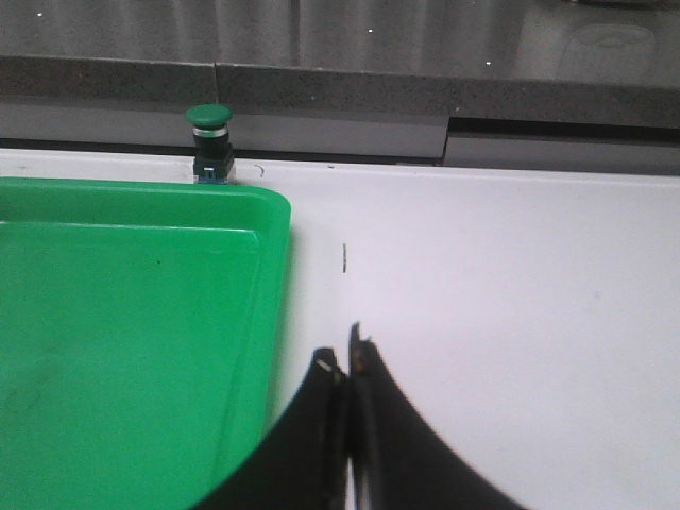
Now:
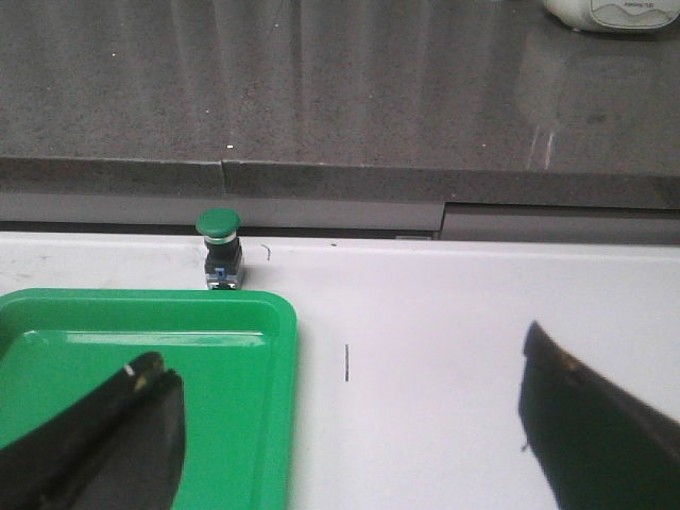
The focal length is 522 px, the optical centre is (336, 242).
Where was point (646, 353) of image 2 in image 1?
[666, 257]
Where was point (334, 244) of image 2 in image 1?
[331, 167]
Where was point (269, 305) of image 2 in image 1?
[261, 198]
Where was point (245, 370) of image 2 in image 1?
[234, 261]
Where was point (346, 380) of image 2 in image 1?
[344, 272]
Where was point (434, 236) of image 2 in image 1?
[436, 163]
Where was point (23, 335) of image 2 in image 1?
out of view
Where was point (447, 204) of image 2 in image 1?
[451, 123]
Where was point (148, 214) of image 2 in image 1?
[135, 129]
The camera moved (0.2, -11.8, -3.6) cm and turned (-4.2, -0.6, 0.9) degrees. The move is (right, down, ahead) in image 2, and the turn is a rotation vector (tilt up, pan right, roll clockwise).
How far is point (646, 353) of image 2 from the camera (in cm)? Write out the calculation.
Same point in image 1: (666, 257)
Lens distortion: small
Corrected for the turn = (666, 257) rotated by (4.2, 0.6, -0.9) degrees = (674, 213)
Shift in y = 213 - 353 = -140 px
Pixels from centre = 213 - 242 = -29 px
Depth = (focal length × move down - pixels from centre × move ahead) / shift = (522 × (-11.8) - (-29) × (-3.6)) / (-140) = (-6159.6 - 104.4) / (-140) = -6264 / (-140) = 44.7 cm
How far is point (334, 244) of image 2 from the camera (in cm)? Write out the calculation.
Same point in image 1: (331, 167)
Lens distortion: small
Corrected for the turn = (331, 167) rotated by (4.2, 0.6, -0.9) degrees = (335, 128)
Shift in y = 128 - 244 = -116 px
Pixels from centre = 128 - 242 = -114 px
Depth = (focal length × move down - pixels from centre × move ahead) / shift = (522 × (-11.8) - (-114) × (-3.6)) / (-116) = (-6159.6 - 410.4) / (-116) = -6570 / (-116) = 56.6 cm
